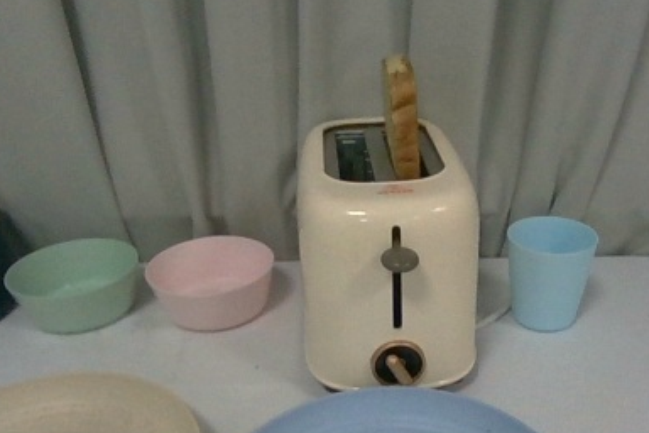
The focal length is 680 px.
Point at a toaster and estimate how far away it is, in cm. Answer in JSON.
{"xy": [387, 242], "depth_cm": 44.9}
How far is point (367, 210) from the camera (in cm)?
44.8
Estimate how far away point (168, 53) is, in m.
0.583
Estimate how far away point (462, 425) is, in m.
0.475
